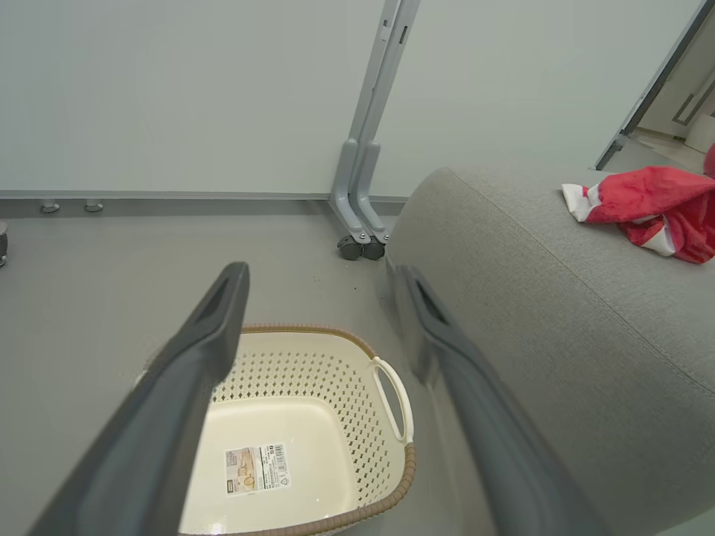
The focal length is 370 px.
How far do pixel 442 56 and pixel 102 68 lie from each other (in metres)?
0.722

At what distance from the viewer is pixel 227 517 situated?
1.415 ft

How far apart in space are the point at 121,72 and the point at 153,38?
8.7 centimetres

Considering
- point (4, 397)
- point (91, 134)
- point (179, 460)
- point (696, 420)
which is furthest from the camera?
point (91, 134)

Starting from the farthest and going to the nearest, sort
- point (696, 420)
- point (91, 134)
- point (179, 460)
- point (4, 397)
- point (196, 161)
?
point (196, 161)
point (91, 134)
point (4, 397)
point (696, 420)
point (179, 460)

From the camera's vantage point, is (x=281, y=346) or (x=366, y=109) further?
(x=366, y=109)

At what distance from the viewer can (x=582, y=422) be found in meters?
0.426

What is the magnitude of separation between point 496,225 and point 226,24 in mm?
588

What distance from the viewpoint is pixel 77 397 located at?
47.1 centimetres

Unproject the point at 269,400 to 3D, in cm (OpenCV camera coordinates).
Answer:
(-13.4, 20.4, 55.1)

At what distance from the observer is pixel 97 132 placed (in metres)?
0.637

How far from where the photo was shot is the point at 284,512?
457mm

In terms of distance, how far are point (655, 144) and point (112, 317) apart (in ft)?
15.845

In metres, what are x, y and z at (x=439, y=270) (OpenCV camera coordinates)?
(0.132, 0.004, 0.617)

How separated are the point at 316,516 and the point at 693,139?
5.287m

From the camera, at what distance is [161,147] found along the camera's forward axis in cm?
71.3

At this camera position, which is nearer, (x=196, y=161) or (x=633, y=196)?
(x=633, y=196)

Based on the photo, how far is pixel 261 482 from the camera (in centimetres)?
47.3

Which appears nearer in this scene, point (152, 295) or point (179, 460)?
point (179, 460)

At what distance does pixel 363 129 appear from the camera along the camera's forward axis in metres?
0.900

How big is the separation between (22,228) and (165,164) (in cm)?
32.5

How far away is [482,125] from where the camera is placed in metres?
1.054

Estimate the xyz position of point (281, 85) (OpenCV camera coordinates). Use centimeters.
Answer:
(-15.9, -38.7, 74.4)
